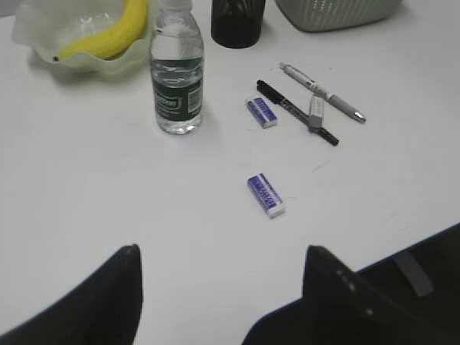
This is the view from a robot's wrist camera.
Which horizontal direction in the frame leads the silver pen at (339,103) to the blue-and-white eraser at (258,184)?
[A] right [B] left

B

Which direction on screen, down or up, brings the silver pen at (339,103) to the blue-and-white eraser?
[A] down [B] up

A

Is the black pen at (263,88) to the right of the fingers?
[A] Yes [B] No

A

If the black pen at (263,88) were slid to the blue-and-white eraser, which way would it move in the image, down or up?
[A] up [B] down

B

